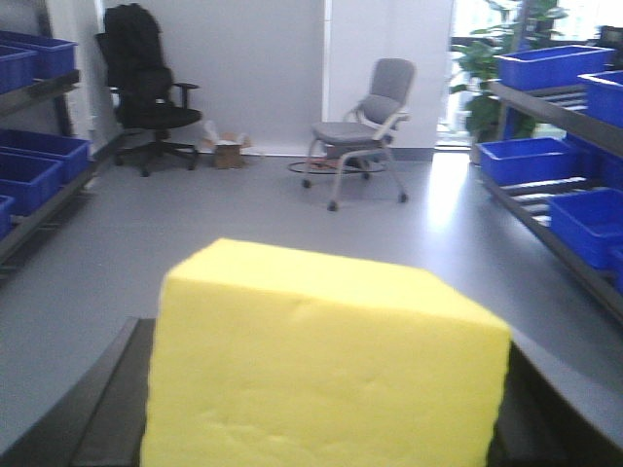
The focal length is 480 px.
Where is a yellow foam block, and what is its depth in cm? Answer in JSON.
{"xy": [297, 359], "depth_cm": 7.4}
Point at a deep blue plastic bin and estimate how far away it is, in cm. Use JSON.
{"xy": [582, 209], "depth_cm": 214.3}
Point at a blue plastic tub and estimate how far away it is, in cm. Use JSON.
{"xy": [532, 160], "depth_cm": 269.1}
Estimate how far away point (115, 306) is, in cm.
197.2
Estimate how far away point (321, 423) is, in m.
0.076
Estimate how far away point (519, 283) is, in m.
2.184
